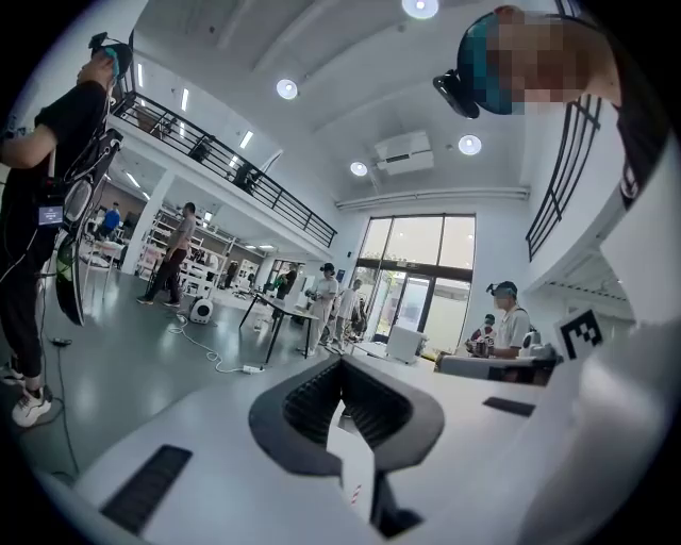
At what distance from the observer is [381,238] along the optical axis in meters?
5.014

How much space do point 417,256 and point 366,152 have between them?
3683 mm

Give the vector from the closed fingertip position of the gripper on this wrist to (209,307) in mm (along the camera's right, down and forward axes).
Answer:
(-1995, 447, 1932)

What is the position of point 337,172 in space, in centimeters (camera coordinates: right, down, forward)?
(-4.7, -388.8, 554.6)

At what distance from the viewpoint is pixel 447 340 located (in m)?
3.158

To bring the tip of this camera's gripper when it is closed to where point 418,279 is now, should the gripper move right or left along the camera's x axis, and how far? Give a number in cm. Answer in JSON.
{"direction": "right", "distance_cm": 211.9}

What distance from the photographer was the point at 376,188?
15.824 ft

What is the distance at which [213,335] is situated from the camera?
189.1cm

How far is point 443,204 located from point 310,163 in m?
4.488

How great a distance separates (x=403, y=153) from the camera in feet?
11.092

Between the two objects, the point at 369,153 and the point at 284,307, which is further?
the point at 369,153

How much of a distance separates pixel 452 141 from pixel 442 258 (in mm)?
3181

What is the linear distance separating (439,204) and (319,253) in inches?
163.49

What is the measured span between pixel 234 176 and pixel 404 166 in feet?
15.022

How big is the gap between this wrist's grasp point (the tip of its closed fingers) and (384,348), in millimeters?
1648

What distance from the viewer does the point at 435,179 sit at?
405.5 centimetres

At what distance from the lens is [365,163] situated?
4.845 m

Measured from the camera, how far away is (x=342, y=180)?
226.21 inches

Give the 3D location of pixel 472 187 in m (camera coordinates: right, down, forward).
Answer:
(3.568, -2.313, 3.238)

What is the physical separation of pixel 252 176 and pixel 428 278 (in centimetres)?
552.4

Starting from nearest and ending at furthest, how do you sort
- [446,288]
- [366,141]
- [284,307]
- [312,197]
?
1. [284,307]
2. [446,288]
3. [366,141]
4. [312,197]

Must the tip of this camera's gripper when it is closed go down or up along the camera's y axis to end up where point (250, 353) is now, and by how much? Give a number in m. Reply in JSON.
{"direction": "down", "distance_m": 1.029}

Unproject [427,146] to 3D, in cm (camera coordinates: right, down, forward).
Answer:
(215.0, -313.2, 301.1)

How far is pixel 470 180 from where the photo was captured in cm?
341.7

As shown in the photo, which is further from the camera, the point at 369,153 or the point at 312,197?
the point at 312,197

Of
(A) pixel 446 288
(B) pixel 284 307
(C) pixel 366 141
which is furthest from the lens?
(C) pixel 366 141

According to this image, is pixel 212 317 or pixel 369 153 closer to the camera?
pixel 212 317
